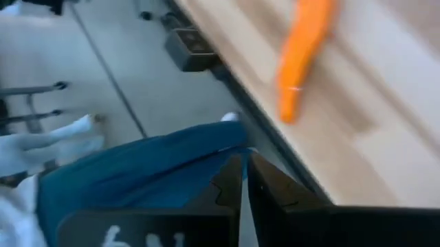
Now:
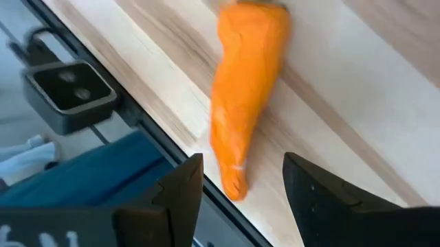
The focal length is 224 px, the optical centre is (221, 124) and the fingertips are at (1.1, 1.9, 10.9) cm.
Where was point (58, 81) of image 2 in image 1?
[186, 37]
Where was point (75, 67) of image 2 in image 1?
[194, 32]
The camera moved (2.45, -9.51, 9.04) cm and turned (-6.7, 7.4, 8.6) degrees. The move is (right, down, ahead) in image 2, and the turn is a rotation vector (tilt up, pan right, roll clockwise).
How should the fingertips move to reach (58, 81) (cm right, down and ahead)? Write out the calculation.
Same point in image 1: (186, 37)
Lens distortion: small
Without the rotation = (186, 37) rotated by (6.7, -7.4, -8.6) degrees = (137, 11)
Parallax in x = 137 − 58 = 79 px
Pixels from centre = 137 − 221 = -84 px
Depth = (focal length × move right − pixels from centre × move ahead) ÷ parallax = (224 × 2.45 − (-84) × 9.04) ÷ 79 = (548.8 − (-759.36)) ÷ 79 = 1308.16 ÷ 79 = 16.6 cm
Right of the camera ≈ -12.3 cm
Down from the camera ≈ -3.2 cm
Offset = (right, down, depth) − fingertips = (-12.3, -3.2, 16.6) − (1.1, 1.9, 10.9) = (-13.4, -5.1, 5.7) cm
Between the fingers? no
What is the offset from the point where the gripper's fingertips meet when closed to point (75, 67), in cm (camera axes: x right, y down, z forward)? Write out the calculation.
Same point in image 1: (194, 32)
Lens distortion: small
Without the rotation = (194, 32) rotated by (6.7, -7.4, -8.6) degrees = (145, 4)
Parallax in x = 145 − 75 = 70 px
Pixels from centre = 145 − 221 = -76 px
Depth = (focal length × move right − pixels from centre × move ahead) ÷ parallax = (224 × 2.45 − (-76) × 9.04) ÷ 70 = (548.8 − (-687.04)) ÷ 70 = 1235.84 ÷ 70 = 17.7 cm
Right of the camera ≈ -11.7 cm
Down from the camera ≈ -4.6 cm
Offset = (right, down, depth) − fingertips = (-11.7, -4.6, 17.7) − (1.1, 1.9, 10.9) = (-12.8, -6.5, 6.8) cm
Between the fingers? no
